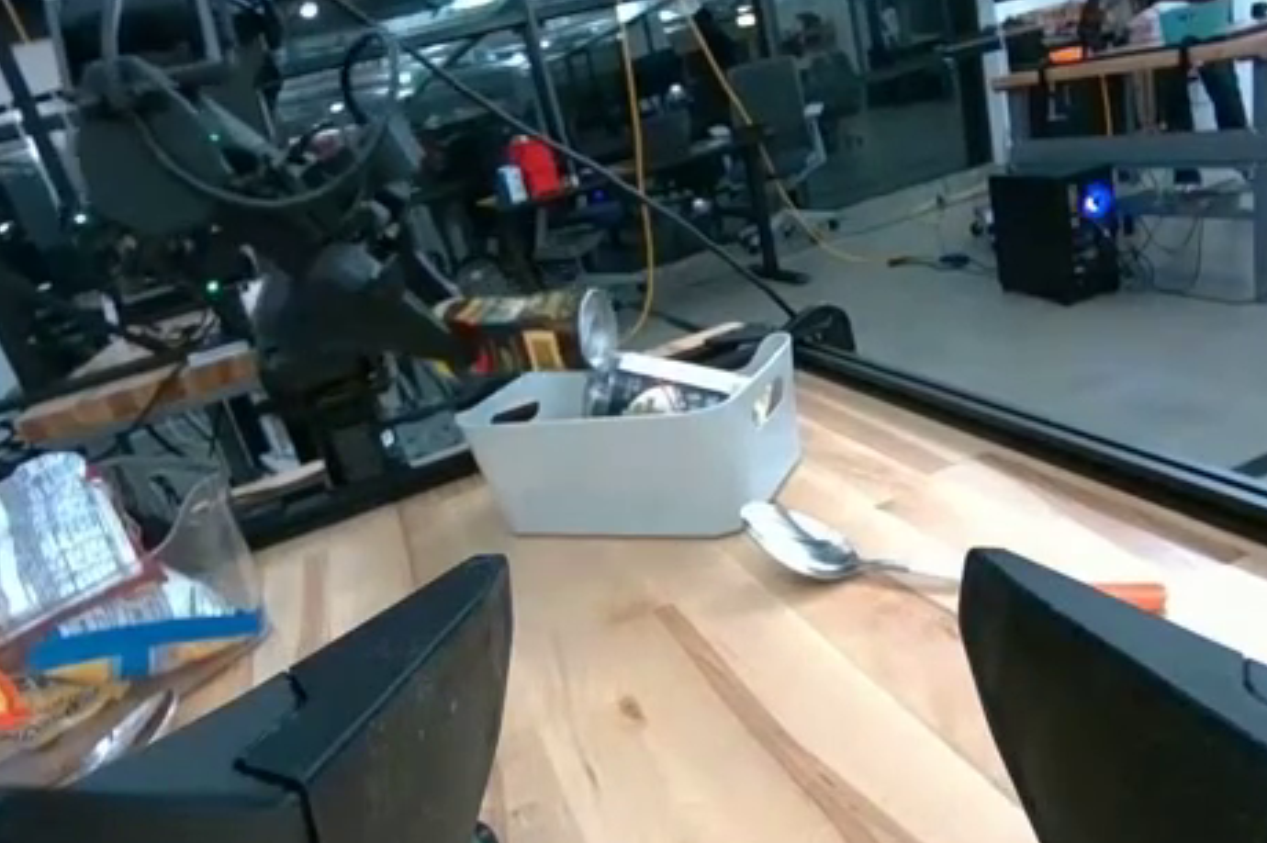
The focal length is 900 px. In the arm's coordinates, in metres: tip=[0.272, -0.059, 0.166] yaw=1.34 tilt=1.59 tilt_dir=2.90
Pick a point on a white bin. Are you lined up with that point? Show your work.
White bin: at (640, 477)
Going straight down, the gripper lands: below the image
Gap right in the image ≈ -0.061 m
Gap up in the image ≈ 0.384 m
Image right, in the arm's axes = (cos(yaw), sin(yaw)) = (cos(1.34), sin(1.34)) = (0.229, 0.973)
Image up, in the arm's axes = (-sin(yaw), cos(yaw)) = (-0.973, 0.229)
Move = gap right × image right + gap up × image up = -0.061 × (0.229, 0.973) + 0.384 × (-0.973, 0.229) = (-0.388, 0.029) m
Target = tip + move = (0.272, -0.059) + (-0.388, 0.029) = (-0.116, -0.030) m
Distance to move = √((-0.388)² + 0.029²) = 0.389 m
Lined up (within 0.02 m)? 0.389 ≥ 0.02, so no
